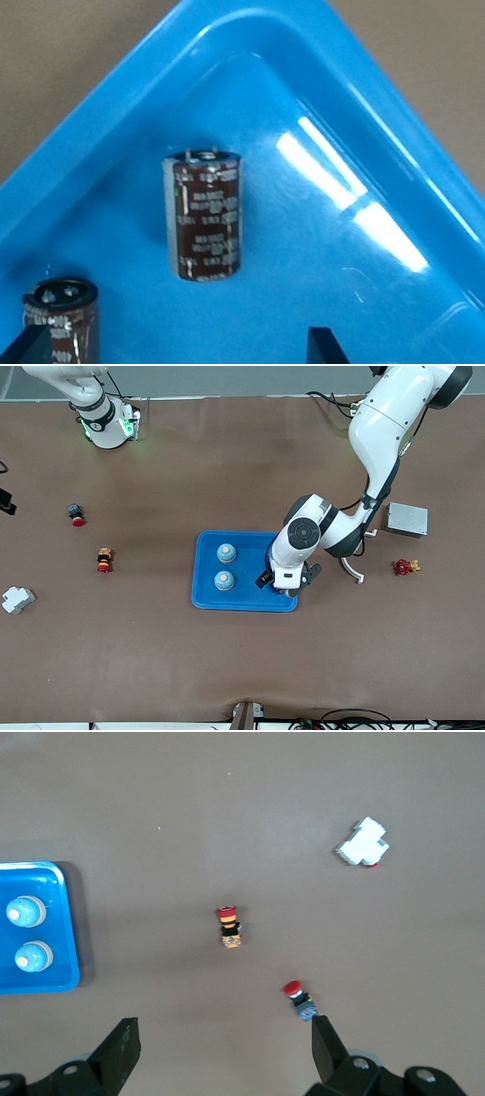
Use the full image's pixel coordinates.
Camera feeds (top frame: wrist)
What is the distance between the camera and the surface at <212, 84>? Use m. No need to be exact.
0.17 m.
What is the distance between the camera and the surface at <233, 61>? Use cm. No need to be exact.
17 cm.
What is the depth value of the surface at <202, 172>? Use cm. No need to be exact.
15 cm.
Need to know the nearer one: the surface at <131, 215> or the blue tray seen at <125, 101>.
The blue tray seen at <125, 101>.
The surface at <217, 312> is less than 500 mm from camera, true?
Yes.
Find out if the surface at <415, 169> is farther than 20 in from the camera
No.
